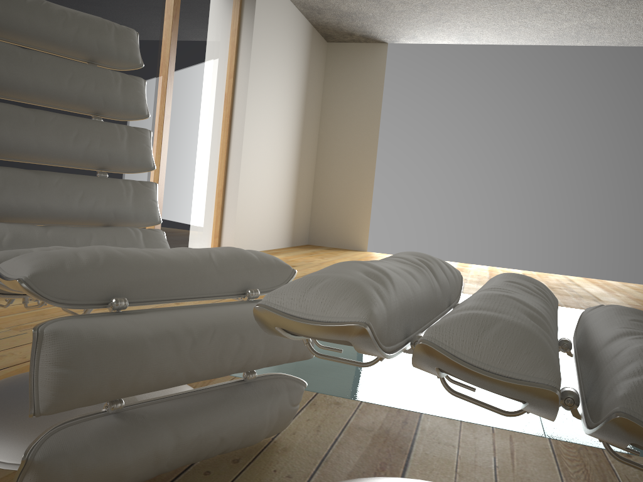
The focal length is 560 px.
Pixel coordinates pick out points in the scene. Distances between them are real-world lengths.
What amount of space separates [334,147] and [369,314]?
6.24 metres

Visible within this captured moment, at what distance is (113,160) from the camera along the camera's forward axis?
4.87ft

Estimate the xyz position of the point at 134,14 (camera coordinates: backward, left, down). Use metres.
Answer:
(-3.41, 1.14, -1.28)

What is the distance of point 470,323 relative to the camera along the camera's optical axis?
0.50 meters

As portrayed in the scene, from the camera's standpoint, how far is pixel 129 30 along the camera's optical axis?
1627mm

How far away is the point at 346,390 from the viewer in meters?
1.53

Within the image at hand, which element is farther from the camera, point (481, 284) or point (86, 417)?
point (481, 284)

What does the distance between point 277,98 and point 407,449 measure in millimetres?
4554

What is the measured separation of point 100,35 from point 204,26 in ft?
9.43

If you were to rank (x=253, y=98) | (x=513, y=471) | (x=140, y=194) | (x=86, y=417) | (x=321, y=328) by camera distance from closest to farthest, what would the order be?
(x=321, y=328)
(x=86, y=417)
(x=513, y=471)
(x=140, y=194)
(x=253, y=98)

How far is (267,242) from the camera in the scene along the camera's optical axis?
5.51 metres

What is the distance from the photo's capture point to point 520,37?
5833mm

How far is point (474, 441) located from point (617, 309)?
61 centimetres

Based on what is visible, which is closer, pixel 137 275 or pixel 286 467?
pixel 137 275

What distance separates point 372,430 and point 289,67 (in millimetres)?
4787

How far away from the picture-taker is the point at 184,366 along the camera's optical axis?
0.88 meters

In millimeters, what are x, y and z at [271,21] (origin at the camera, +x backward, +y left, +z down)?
(-5036, 452, -1835)

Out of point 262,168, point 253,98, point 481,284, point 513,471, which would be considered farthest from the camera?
point 262,168

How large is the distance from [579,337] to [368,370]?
0.99 m

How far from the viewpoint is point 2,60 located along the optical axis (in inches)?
51.1

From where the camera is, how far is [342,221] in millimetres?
6655

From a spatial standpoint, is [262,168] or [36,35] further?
[262,168]

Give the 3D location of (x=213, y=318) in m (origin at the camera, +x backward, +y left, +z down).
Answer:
(-0.95, 0.18, 0.16)
